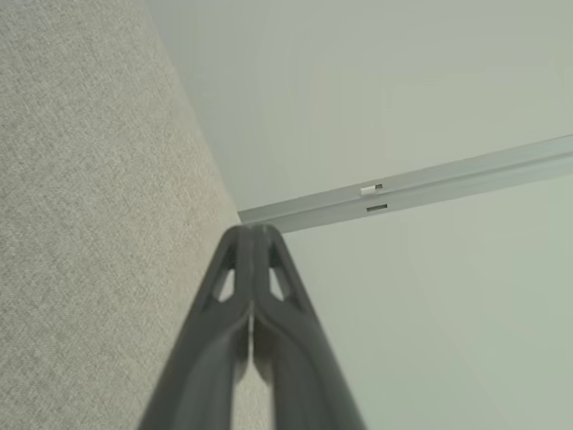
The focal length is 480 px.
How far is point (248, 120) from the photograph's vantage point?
29.30 inches

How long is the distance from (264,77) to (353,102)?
13.7cm

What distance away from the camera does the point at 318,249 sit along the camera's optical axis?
871 mm

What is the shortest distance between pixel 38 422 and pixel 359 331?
2.772ft

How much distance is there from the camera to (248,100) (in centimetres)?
72.7

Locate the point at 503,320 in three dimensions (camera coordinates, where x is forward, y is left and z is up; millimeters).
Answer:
(919, -399, -195)

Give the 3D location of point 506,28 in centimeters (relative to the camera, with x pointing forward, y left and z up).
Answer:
(65.1, -28.8, 24.5)

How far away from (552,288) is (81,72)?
87.0 cm

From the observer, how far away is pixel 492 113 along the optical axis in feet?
2.342

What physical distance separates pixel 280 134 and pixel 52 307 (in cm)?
59.5

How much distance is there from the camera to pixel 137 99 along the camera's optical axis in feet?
0.983

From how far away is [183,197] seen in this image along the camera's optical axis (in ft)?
1.099

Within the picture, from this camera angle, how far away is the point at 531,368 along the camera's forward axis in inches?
38.49

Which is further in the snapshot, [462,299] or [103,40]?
[462,299]

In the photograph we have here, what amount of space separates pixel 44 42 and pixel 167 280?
0.148 meters

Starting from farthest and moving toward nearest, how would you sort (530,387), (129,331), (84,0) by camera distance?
(530,387)
(84,0)
(129,331)

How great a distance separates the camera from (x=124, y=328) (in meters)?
0.234

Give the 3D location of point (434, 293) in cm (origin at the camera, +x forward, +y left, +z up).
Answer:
(90.3, -26.9, -14.5)

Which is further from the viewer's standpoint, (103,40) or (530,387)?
(530,387)

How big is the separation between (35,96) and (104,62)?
0.249 ft

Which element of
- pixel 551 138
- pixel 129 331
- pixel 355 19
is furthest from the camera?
pixel 551 138

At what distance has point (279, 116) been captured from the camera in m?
0.738

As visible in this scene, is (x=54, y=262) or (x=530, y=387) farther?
(x=530, y=387)
